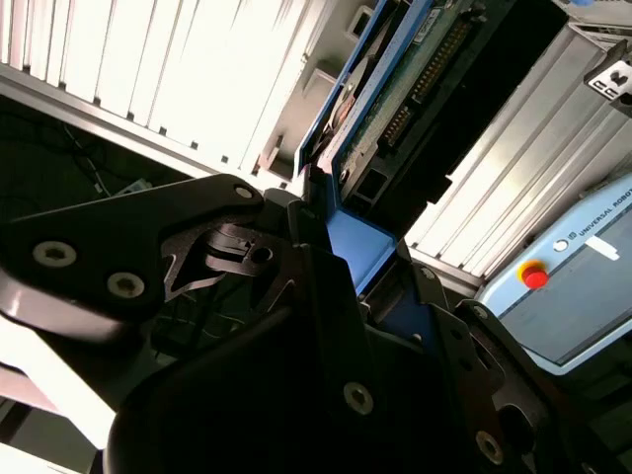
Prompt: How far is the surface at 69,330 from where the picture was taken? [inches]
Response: 2.5

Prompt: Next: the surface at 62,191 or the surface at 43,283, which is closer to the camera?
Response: surface at 43,283

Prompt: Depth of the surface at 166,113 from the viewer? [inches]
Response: 18.1

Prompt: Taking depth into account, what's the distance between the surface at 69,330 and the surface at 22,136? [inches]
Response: 64.6

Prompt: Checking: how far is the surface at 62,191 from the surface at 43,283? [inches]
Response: 64.7

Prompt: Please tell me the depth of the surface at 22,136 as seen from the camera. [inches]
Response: 52.6

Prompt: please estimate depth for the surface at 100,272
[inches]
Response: 2.7

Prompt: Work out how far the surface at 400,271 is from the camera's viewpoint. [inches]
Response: 5.2

